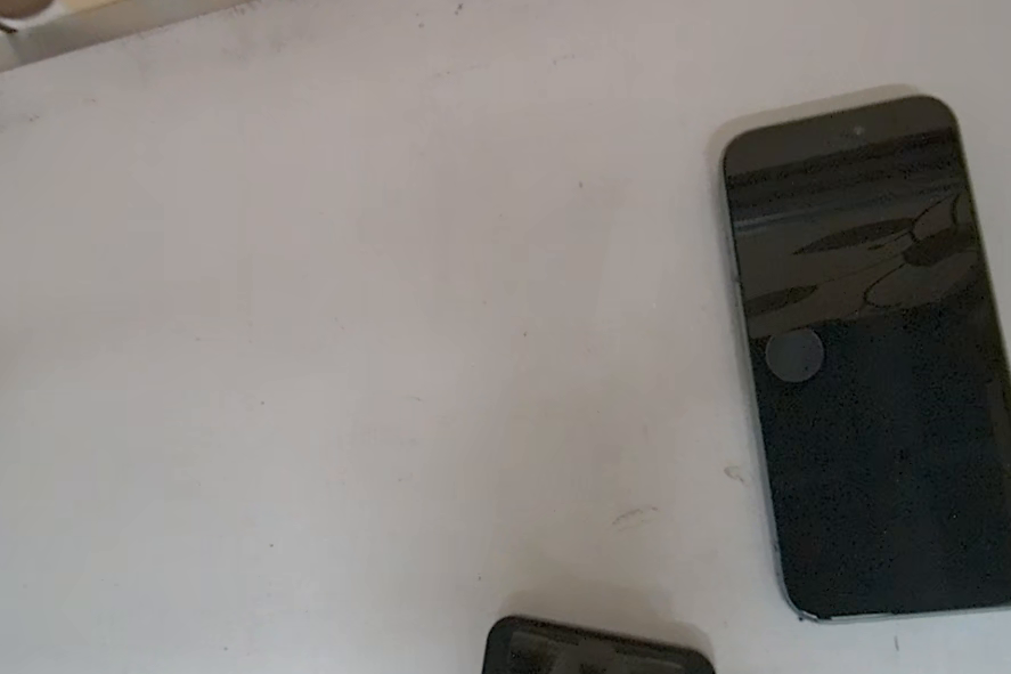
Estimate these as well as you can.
How far away does the flat dark phone sit from the point where this was shot?
A. 16.3 cm
B. 23.3 cm
=> B
The flat dark phone, length end to end?
A. 1.9 cm
B. 7.5 cm
C. 3.8 cm
D. 14.9 cm
=> D
